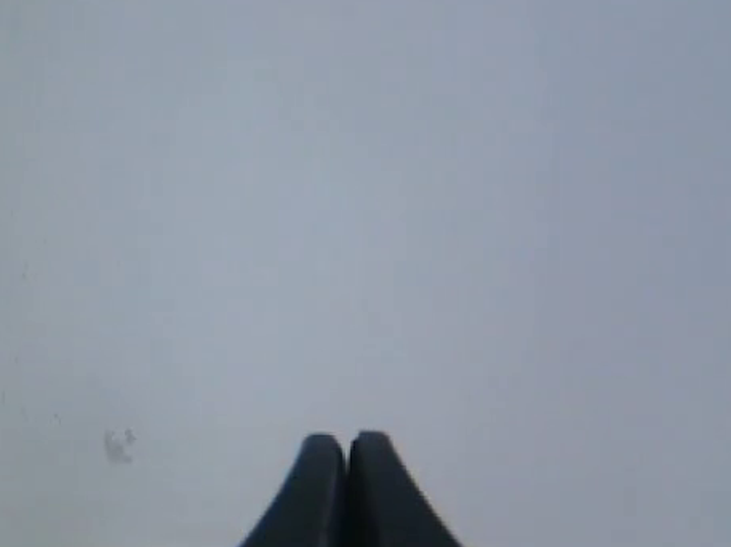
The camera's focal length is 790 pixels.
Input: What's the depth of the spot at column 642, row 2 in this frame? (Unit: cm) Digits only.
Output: 63.9
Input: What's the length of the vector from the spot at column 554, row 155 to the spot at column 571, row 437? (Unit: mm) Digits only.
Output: 236
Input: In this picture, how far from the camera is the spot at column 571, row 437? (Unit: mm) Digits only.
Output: 669
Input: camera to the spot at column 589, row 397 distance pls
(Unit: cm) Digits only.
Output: 66.5
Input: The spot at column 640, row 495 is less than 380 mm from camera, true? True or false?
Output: False
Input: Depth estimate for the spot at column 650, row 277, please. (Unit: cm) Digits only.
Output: 65.4
